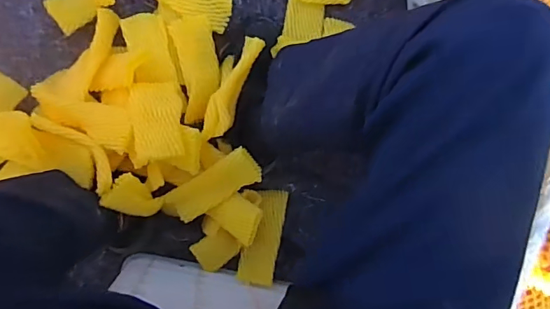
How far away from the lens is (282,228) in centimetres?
81.9

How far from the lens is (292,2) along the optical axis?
0.76m

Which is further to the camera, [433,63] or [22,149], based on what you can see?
[22,149]

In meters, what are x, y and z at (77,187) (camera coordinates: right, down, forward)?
(-0.295, 0.050, 0.694)

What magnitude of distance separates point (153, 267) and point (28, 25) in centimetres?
45.5

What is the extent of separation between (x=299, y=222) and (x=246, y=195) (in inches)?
5.04

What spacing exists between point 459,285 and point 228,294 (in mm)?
376

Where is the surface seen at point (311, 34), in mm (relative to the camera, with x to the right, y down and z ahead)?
(61, -202, 773)

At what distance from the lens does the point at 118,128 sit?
2.186 ft

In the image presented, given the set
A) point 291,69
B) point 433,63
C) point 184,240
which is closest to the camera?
point 433,63

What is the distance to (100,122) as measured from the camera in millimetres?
675

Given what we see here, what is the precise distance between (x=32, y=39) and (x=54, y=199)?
341mm

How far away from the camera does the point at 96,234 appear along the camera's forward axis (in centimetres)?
64.9

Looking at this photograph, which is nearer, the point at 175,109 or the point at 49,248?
the point at 49,248

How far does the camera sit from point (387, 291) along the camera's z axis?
0.40 m

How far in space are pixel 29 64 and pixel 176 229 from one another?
37.8cm

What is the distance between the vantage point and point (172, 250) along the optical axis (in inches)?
32.63

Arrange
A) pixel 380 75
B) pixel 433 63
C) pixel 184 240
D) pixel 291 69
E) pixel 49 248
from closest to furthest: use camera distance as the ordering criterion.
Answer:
1. pixel 433 63
2. pixel 380 75
3. pixel 49 248
4. pixel 291 69
5. pixel 184 240

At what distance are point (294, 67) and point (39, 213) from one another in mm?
369

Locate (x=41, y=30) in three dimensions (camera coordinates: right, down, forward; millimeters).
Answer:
(-392, -208, 777)

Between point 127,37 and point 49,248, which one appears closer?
point 49,248

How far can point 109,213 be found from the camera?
68.6 centimetres

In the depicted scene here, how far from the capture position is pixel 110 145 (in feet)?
2.21
